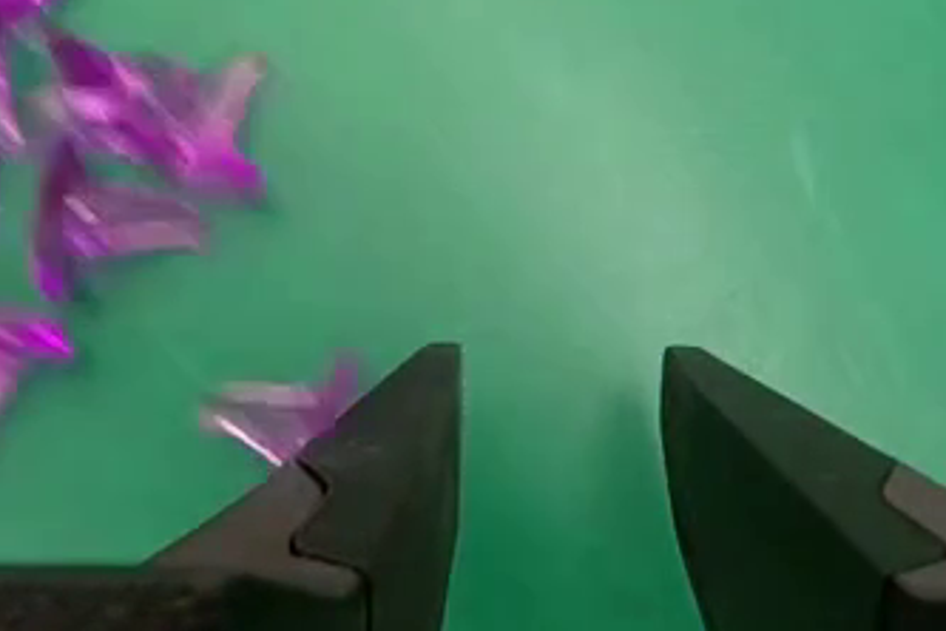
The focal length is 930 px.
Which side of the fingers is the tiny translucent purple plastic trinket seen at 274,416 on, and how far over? left: 1.5 in
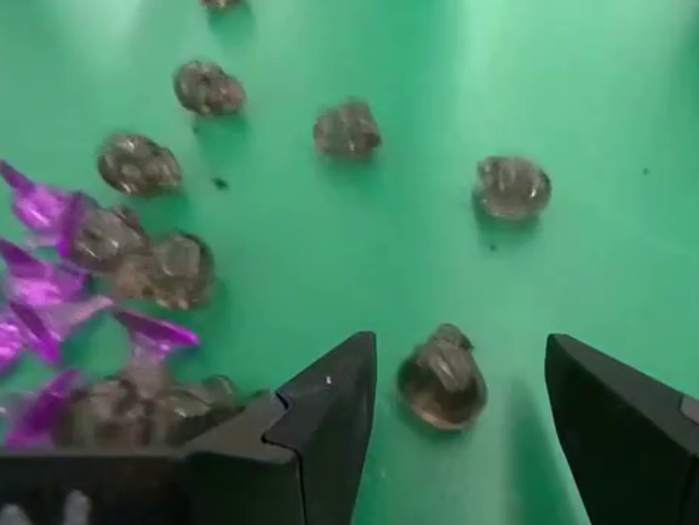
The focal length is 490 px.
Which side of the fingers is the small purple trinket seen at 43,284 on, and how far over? left: 4.5 in
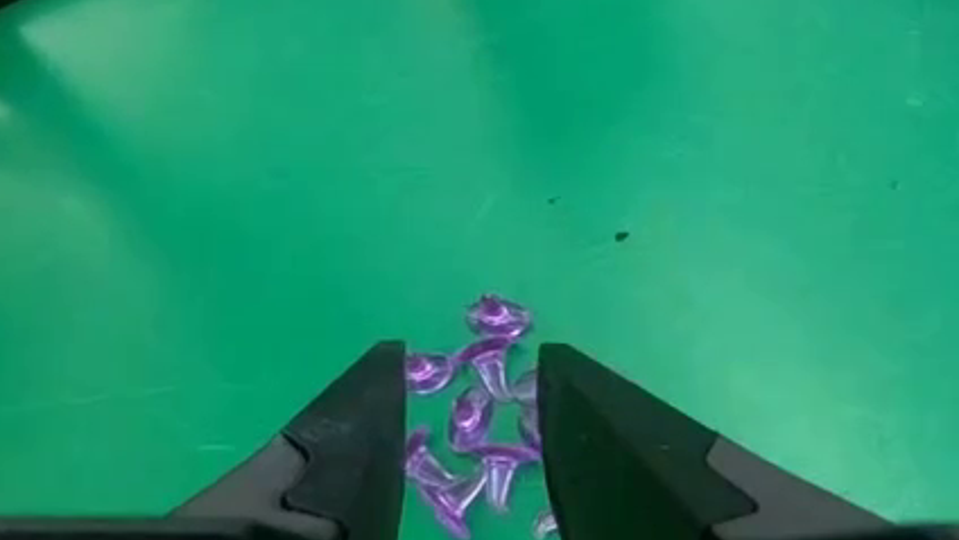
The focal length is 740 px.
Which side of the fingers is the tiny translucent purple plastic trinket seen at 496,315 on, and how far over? right: 0.9 in
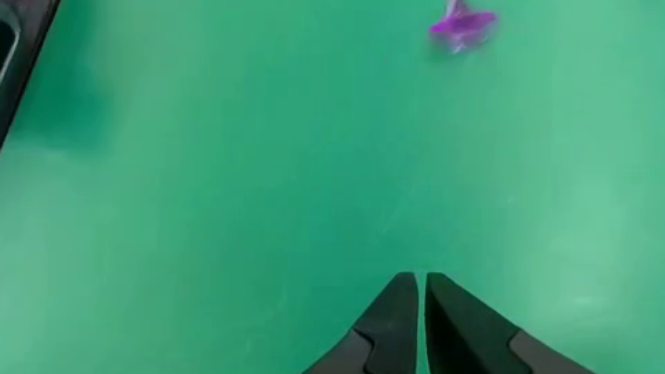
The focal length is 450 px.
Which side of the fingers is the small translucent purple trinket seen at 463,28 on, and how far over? right: 0.8 in
